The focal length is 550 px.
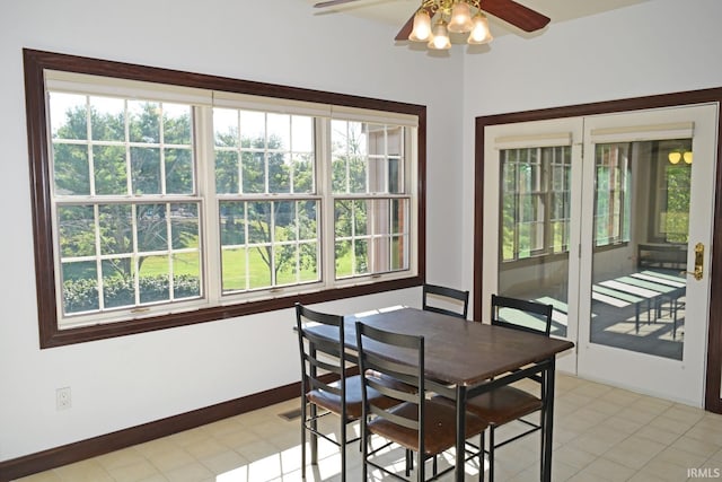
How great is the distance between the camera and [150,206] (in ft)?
11.3

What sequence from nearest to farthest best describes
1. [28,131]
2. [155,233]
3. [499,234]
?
1. [28,131]
2. [155,233]
3. [499,234]

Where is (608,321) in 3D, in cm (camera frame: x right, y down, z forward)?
(201, 65, 448)

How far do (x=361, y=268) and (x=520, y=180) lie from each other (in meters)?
1.67

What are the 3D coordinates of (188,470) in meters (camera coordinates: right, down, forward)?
(-0.97, 1.29, 3.10)

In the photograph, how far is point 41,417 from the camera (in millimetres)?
3045

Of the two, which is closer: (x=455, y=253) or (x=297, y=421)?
(x=297, y=421)

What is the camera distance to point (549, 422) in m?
2.83

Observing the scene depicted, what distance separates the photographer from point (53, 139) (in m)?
3.06

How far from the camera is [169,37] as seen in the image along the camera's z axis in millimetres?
3383

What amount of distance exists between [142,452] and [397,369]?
181 centimetres

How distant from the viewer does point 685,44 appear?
12.8 ft

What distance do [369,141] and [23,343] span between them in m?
2.88

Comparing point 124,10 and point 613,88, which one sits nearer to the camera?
point 124,10

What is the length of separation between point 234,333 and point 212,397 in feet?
1.46

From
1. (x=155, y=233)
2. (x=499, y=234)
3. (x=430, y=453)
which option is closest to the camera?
(x=430, y=453)

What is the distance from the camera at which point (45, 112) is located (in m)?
2.96

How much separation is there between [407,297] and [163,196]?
2369 millimetres

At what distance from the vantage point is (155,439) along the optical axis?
11.3 feet

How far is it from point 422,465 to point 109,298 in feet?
6.92

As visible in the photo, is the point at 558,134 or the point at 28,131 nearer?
the point at 28,131

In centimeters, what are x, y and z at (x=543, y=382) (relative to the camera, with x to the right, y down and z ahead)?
(96, 75, 293)

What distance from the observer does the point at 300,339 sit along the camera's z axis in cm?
297
